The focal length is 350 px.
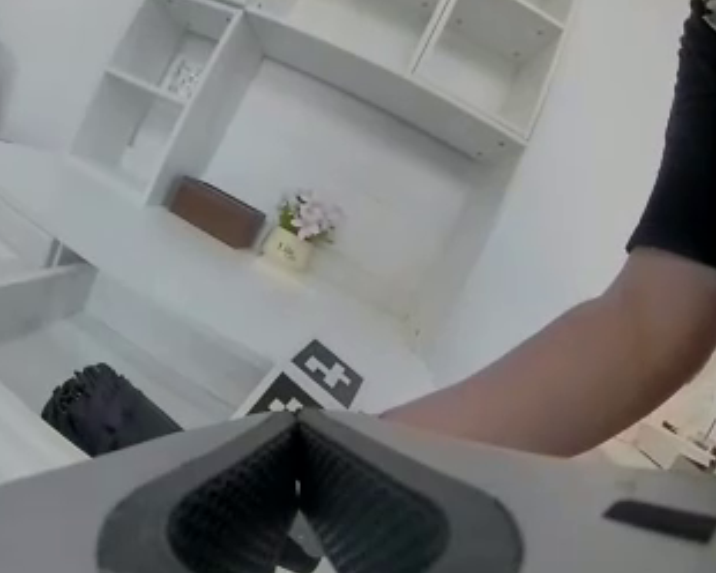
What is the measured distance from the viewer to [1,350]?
27.0 cm

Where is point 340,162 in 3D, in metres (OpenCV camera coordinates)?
(-0.041, -0.336, 0.913)

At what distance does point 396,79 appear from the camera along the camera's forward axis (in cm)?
68.4

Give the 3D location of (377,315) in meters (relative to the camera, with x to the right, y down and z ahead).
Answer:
(0.051, 0.074, 0.906)

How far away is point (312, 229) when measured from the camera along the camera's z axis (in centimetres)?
76.4

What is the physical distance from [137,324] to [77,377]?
0.634 feet

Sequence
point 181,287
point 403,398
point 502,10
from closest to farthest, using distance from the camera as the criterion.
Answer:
point 181,287 → point 403,398 → point 502,10

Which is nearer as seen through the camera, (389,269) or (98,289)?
(98,289)

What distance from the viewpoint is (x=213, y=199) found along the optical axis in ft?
2.406

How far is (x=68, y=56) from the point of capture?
2.573 ft

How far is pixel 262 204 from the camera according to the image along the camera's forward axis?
0.925 metres

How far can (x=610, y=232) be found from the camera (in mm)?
858

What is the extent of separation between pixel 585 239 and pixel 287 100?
2.879 feet

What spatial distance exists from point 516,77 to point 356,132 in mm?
488

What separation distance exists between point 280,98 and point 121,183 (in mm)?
496

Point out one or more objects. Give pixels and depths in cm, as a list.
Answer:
- umbrella [105, 407]: 25.0 cm

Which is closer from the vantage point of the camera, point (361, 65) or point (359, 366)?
point (359, 366)

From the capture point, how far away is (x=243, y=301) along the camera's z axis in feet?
1.648
